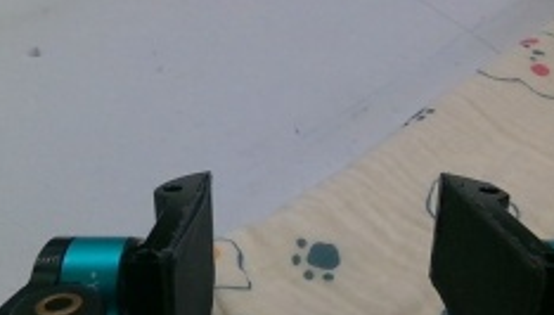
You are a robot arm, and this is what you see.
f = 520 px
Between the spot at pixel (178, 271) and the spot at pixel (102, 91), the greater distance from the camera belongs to the spot at pixel (102, 91).
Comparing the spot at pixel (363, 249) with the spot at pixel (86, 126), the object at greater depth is the spot at pixel (86, 126).
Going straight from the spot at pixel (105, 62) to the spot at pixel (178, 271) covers 7.4 inches.
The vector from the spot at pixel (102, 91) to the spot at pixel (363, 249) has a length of 5.4 inches.
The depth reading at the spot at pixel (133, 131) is 8.4 inches.
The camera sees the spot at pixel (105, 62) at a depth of 9.5 inches.
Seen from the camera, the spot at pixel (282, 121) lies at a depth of 8.9 inches.
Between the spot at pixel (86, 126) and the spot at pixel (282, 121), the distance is 3.3 inches.
